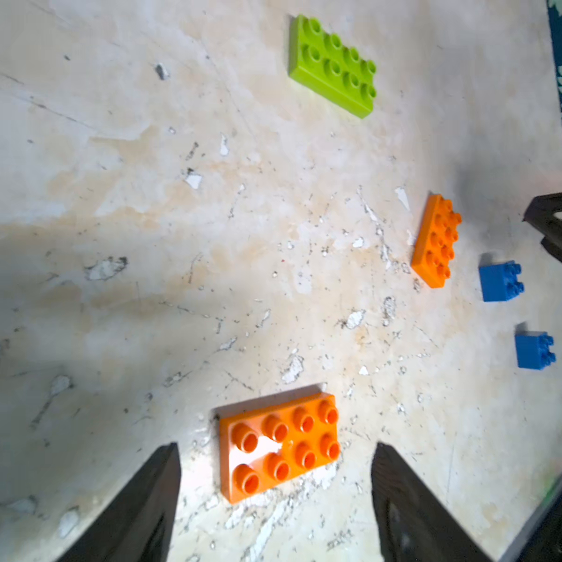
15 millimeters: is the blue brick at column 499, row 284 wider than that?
Yes
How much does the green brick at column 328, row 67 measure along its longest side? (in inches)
Roughly 2.4 inches at its longest.
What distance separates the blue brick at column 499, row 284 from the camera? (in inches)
11.4 inches or so.
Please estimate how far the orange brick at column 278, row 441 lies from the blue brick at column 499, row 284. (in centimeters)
My estimate is 26.2 centimeters.
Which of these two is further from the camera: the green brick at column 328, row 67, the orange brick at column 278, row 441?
The green brick is farther.
